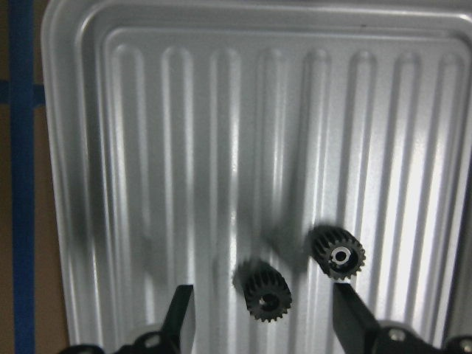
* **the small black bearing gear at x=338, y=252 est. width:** 0.024 metres.
